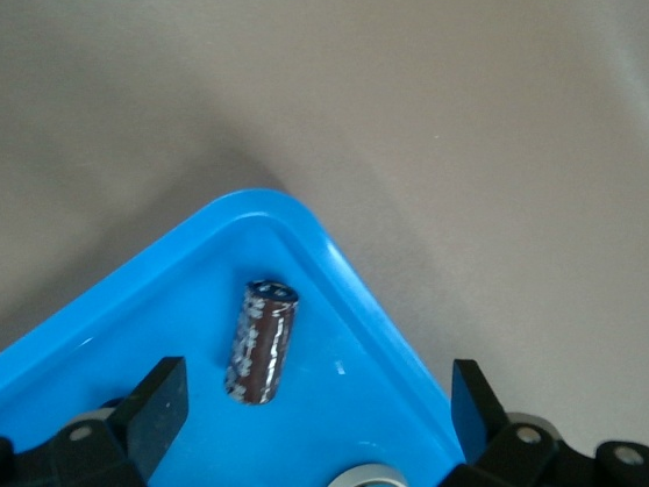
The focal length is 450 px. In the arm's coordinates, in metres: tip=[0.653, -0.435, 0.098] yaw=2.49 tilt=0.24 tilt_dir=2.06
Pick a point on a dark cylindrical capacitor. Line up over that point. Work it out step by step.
Dark cylindrical capacitor: at (270, 301)
Going straight down, the gripper lands at: (297, 306)
Error right in the picture ≈ -0.013 m
Error up in the picture ≈ 0.006 m
Picture right, in the arm's axes = (cos(yaw), sin(yaw)) = (cos(2.49), sin(2.49)) = (-0.795, 0.606)
Picture up, in the arm's axes = (-sin(yaw), cos(yaw)) = (-0.606, -0.795)
Move = error right * picture right + error up * picture up = -0.013 * (-0.795, 0.606) + 0.006 * (-0.606, -0.795) = (0.007, -0.013) m
Target = tip + move = (0.653, -0.435) + (0.007, -0.013) = (0.660, -0.448) m
Length of the move = sqrt(0.007^2 + (-0.013)^2) = 0.015 m
Lined up already (within 0.02 m)? 0.015 < 0.02, so yes
